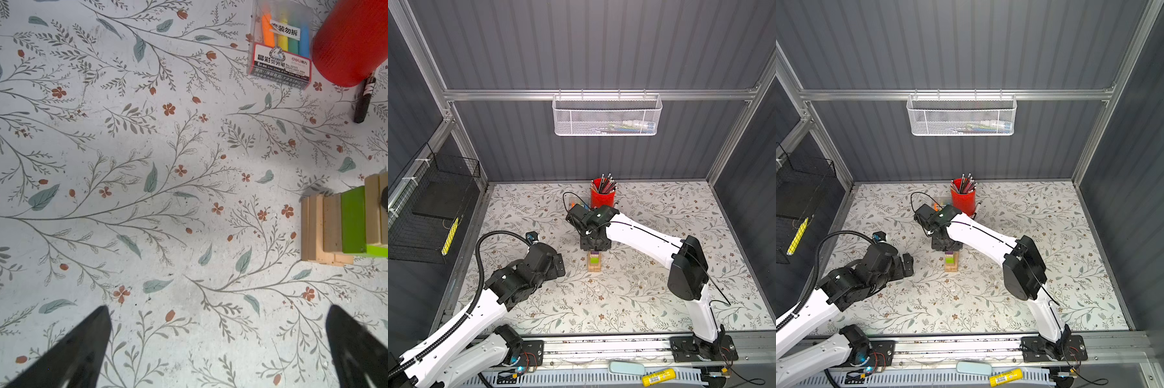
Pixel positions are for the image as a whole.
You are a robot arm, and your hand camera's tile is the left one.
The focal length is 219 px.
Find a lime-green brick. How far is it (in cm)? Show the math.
Pixel: (353, 221)
Edge pixels: (341, 193), (370, 256)
Span in the image = √((370 - 341)² + (256 - 193)²) = 69 px
True span ≈ 6.5 cm
Distance = focal length · true span / span in the image = 219 · 6.5 / 69 = 20.6 cm
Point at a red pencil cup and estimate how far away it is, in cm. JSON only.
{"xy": [361, 41], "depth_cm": 29.0}
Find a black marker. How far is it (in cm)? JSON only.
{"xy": [364, 100], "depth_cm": 33.9}
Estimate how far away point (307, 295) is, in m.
0.26
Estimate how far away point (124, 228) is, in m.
0.24
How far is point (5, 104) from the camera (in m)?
0.24
